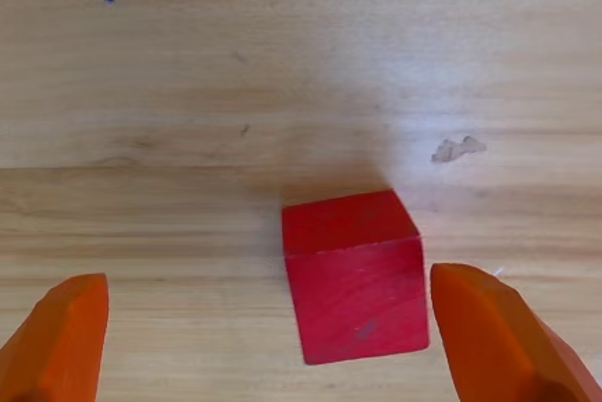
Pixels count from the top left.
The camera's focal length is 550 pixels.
| true width of the red cube (cm) | 3.8 |
| the red cube length estimate (cm) | 5.4 |
| the red cube z distance from camera (cm) | 15.6 |
